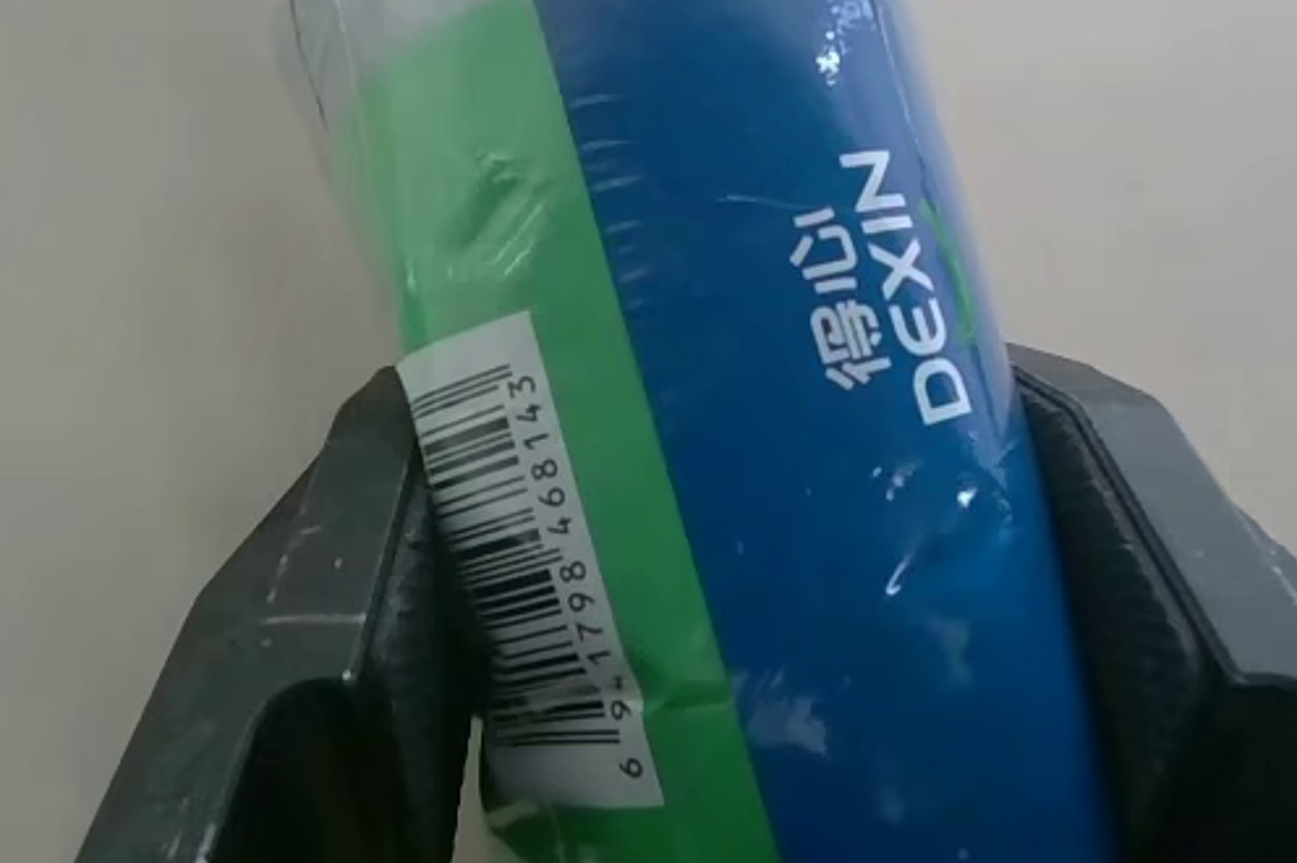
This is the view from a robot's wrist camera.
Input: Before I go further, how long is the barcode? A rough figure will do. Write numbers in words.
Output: thirty-three millimetres
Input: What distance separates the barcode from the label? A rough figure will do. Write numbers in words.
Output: twenty-two millimetres
